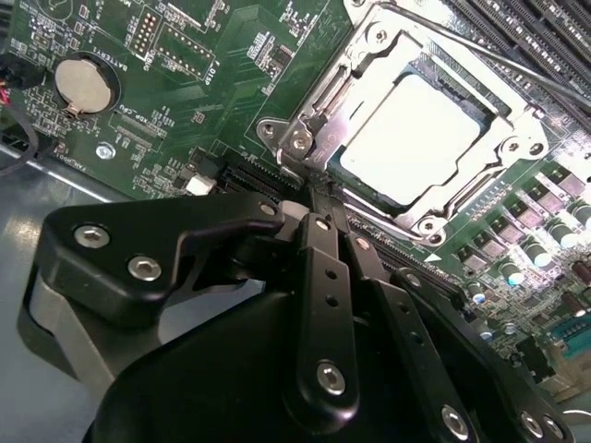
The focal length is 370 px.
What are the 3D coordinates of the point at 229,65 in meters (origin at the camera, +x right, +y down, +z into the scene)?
(-0.023, -0.056, 0.134)

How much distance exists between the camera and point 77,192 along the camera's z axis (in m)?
0.153

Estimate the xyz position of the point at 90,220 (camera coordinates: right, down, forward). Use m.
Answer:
(-0.041, 0.000, 0.074)

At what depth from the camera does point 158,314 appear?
7.1 cm

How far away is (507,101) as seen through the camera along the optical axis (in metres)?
0.136

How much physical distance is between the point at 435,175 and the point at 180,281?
0.109 metres

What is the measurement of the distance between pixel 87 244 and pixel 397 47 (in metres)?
0.111

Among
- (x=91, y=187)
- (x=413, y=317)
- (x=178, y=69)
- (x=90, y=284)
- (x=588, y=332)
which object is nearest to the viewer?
(x=90, y=284)

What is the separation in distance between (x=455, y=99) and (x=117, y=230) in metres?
0.123

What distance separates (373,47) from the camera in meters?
0.124

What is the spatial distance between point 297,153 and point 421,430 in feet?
0.352

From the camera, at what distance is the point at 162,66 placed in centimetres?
13.4

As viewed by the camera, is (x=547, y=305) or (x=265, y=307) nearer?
(x=265, y=307)

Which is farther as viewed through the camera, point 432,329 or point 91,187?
point 91,187

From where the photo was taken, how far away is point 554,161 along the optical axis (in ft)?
0.494

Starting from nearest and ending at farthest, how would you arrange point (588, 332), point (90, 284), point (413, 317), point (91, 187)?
1. point (90, 284)
2. point (413, 317)
3. point (91, 187)
4. point (588, 332)

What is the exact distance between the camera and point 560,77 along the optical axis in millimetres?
132

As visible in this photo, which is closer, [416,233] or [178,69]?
[178,69]

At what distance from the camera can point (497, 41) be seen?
126 mm

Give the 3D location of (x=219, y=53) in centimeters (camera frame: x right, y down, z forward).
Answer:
(-2.7, -6.0, 13.1)

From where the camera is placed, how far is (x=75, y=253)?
0.065 meters

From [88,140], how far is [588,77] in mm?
194

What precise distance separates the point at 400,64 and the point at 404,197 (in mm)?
54
